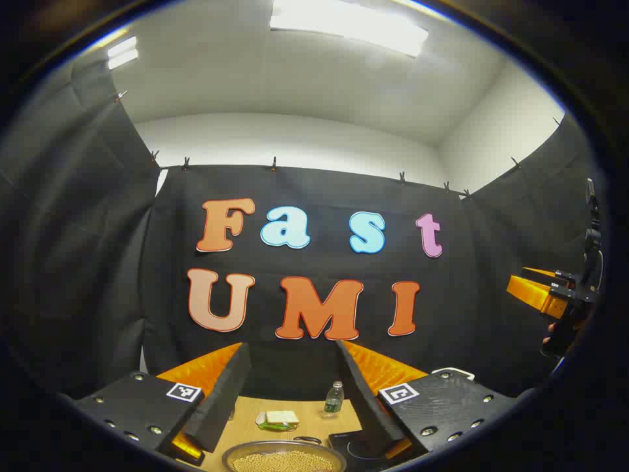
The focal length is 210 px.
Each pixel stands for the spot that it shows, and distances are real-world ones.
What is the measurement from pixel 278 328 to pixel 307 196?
0.72 meters

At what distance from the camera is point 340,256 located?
2.949 feet

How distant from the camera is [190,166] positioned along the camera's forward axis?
1.06 meters

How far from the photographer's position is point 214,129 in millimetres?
1851

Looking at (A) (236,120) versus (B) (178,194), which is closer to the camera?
(B) (178,194)

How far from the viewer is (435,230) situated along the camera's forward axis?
3.373 ft

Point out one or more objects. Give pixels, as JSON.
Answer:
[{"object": "wooden table", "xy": [249, 413]}, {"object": "water bottle", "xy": [334, 398]}, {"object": "flat black cooktop", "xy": [360, 449]}]

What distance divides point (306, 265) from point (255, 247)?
0.784 ft

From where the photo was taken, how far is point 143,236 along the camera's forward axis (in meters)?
0.73

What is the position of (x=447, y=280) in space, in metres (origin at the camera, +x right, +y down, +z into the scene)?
(0.696, 0.251, 0.890)

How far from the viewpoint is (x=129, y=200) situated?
0.67 metres

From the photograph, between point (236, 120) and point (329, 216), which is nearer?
point (329, 216)

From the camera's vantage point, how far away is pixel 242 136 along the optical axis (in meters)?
1.89

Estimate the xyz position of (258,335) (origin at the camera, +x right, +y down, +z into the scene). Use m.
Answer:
(-0.209, 0.445, 0.702)

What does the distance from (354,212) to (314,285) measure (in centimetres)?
46.3

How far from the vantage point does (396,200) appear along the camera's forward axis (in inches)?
43.60

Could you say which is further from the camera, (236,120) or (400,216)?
(236,120)

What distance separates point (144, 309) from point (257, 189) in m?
0.88
